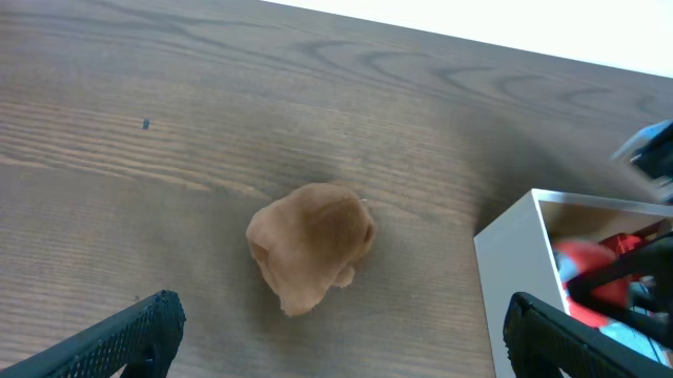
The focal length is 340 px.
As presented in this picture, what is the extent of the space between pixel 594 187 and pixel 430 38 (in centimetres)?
31.5

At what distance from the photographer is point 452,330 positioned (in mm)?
311

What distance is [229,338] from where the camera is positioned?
0.281 m

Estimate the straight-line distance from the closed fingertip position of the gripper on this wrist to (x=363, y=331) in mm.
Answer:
225

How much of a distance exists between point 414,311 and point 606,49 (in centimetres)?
53.6

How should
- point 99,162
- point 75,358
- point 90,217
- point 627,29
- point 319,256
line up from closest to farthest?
1. point 75,358
2. point 319,256
3. point 90,217
4. point 99,162
5. point 627,29

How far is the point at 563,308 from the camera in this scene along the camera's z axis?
229 mm

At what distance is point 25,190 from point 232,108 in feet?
0.706

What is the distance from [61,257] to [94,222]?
38mm

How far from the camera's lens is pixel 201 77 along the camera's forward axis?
0.427 m

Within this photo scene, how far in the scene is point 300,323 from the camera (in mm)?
295

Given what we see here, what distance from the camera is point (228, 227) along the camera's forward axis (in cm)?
33.1

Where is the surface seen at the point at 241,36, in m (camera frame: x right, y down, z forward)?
(-0.136, -0.216, 0.477)

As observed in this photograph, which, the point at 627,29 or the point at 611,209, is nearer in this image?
the point at 611,209

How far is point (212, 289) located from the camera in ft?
0.982

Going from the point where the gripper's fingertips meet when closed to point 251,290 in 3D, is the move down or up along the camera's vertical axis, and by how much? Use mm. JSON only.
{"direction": "down", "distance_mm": 56}

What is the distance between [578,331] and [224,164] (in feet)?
1.143

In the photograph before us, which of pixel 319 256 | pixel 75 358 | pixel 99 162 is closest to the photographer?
pixel 75 358

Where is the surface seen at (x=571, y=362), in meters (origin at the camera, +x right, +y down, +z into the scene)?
(0.044, 0.033, 0.064)

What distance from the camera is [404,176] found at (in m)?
0.392

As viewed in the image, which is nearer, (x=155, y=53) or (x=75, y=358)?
(x=75, y=358)

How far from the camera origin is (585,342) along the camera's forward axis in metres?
0.065

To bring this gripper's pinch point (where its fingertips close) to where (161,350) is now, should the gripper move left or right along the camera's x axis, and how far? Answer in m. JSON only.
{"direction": "left", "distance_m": 0.045}

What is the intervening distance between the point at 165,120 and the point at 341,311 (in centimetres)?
28.5

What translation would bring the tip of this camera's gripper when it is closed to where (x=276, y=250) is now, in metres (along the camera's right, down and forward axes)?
(-0.046, 0.012, 0.160)

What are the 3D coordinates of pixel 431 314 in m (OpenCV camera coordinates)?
(0.087, 0.116, 0.316)
